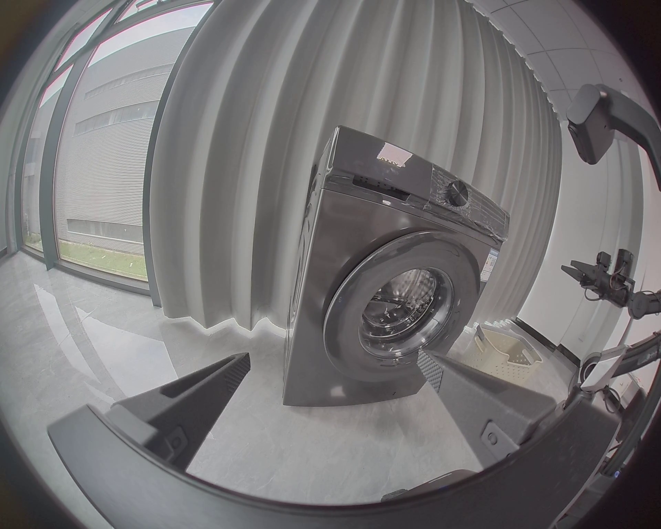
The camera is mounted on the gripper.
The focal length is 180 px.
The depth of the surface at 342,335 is 38.5 cm.
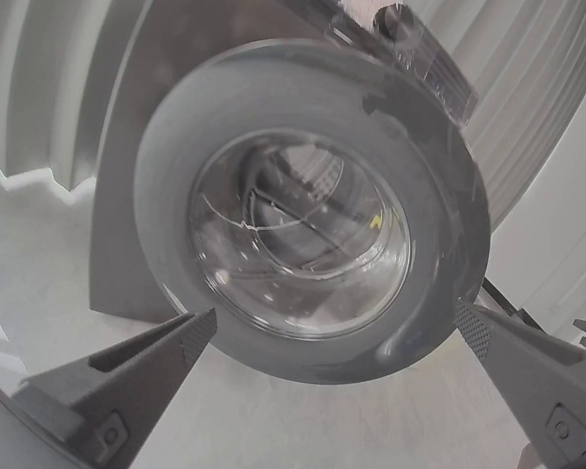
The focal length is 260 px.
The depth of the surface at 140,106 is 28.3 cm.
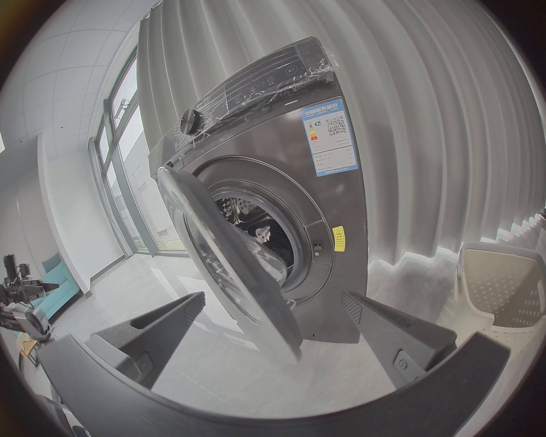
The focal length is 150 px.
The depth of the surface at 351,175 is 20.8 cm.
